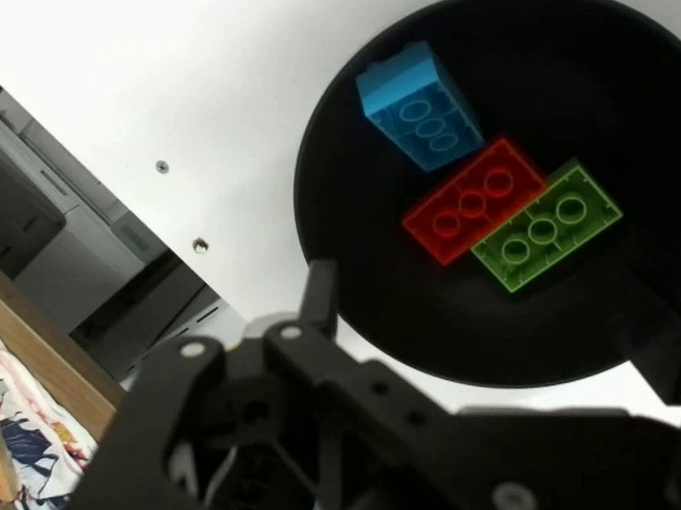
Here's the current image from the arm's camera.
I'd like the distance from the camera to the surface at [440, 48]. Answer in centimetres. That's 22.5 cm.
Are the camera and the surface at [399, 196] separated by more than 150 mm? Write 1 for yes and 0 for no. 1
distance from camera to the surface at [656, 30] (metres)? Its depth is about 0.176 m.
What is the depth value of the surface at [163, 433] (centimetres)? Its depth is about 8.8 cm.
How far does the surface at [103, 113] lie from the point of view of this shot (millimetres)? It's roughly 315 mm from the lens.
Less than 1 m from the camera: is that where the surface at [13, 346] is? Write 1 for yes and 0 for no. 1
